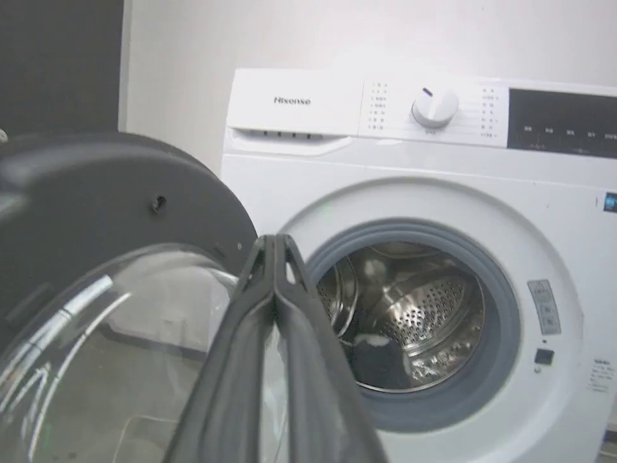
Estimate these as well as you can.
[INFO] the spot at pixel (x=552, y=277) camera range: 0.451 m
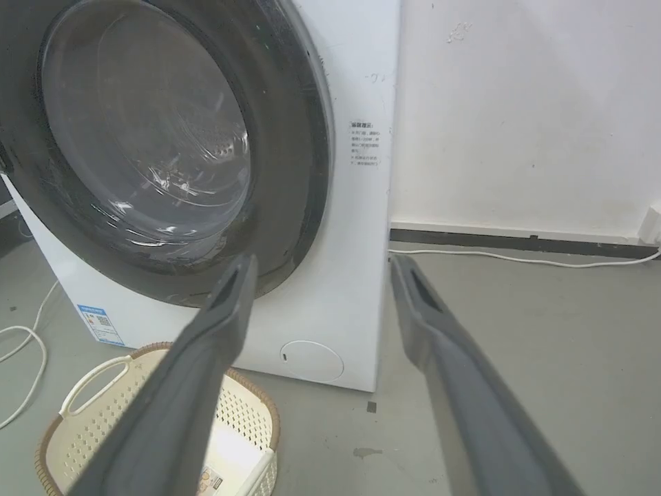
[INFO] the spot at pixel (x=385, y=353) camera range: 0.706 m
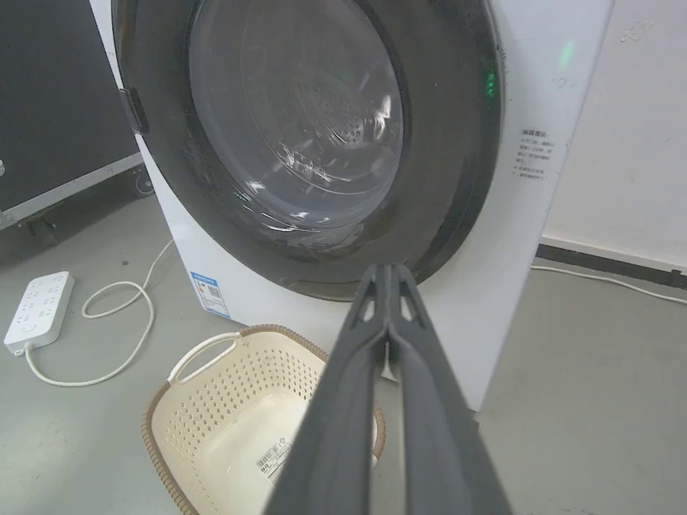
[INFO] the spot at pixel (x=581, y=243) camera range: 0.844 m
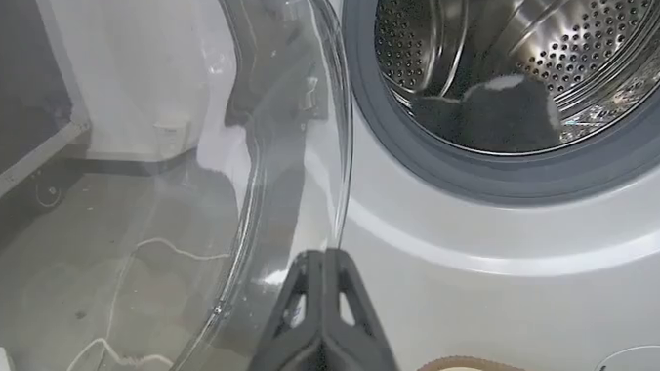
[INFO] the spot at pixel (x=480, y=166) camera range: 0.504 m
